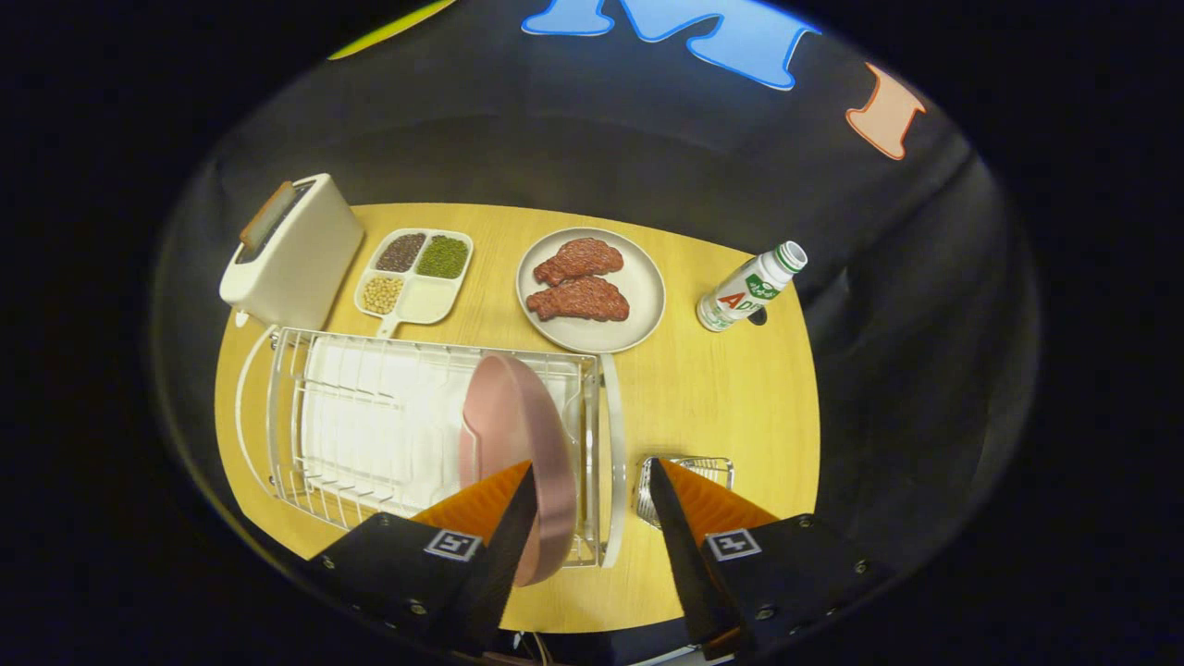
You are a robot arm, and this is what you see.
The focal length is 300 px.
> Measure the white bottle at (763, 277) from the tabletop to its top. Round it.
~19 centimetres
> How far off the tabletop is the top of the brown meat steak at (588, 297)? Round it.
~2 centimetres
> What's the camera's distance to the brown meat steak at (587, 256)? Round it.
~41 centimetres
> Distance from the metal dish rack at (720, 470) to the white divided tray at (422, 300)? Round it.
~42 centimetres
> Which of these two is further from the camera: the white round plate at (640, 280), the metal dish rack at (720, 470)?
The white round plate
